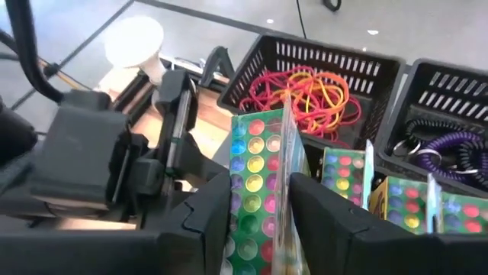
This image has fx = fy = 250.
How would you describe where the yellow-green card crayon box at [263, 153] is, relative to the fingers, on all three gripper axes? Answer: Left by 2 mm, up by 15 mm, back by 2 mm
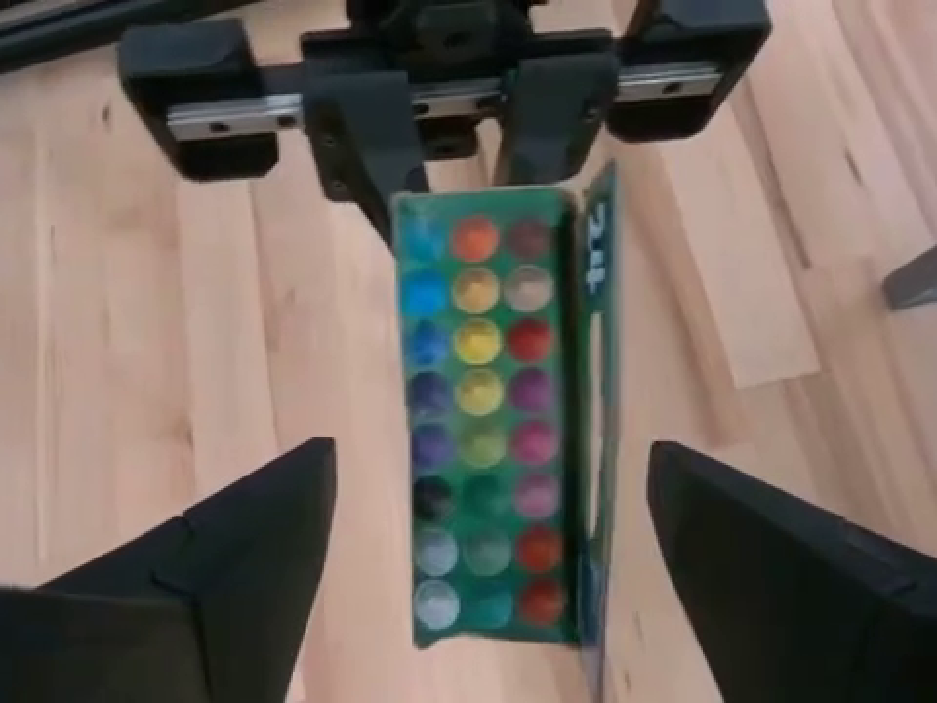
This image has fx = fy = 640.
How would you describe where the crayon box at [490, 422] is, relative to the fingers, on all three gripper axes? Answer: Left by 2 mm, up by 4 mm, forward by 7 mm
